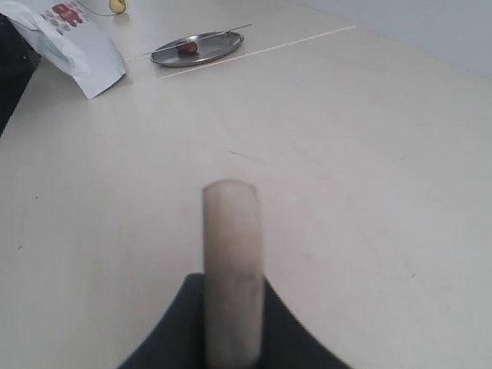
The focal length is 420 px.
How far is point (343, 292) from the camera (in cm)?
32.2
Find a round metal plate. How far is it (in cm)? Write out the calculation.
Position in the image: (215, 44)
Opposite edges: (151, 60), (243, 39)
Size in the image = sqrt((243 - 151)^2 + (60 - 39)^2) = 94 px
True size ≈ 19.7 cm
Depth = focal length * true size / size in the image = 420 * 19.7 / 94 = 88.0 cm
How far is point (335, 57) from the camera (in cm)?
72.6
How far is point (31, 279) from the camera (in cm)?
39.9
